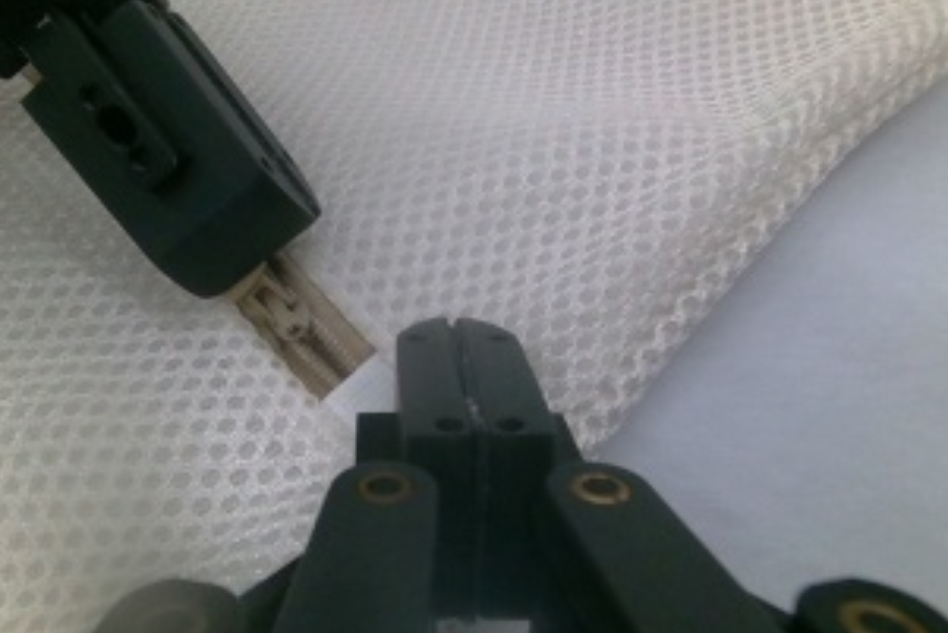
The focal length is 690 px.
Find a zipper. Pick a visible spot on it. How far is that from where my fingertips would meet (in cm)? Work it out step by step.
Where the fingertips would meet: pixel (446, 376), depth ≈ 11.2 cm
Zipper: pixel (288, 310), depth ≈ 10.0 cm
Ahead = object depth − fingertip depth = 10.0 − 11.2 = -1.2 cm
Right of the fingertips ≈ -2.4 cm
Down from the fingertips ≈ -1.0 cm
Straight-line distance = √(ahead² + right² + down²) = √((-1.2)² + (-2.4)² + (-1.0)²) = 2.9 cm
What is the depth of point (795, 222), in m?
0.125
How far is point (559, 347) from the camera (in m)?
0.094
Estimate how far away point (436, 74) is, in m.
0.145
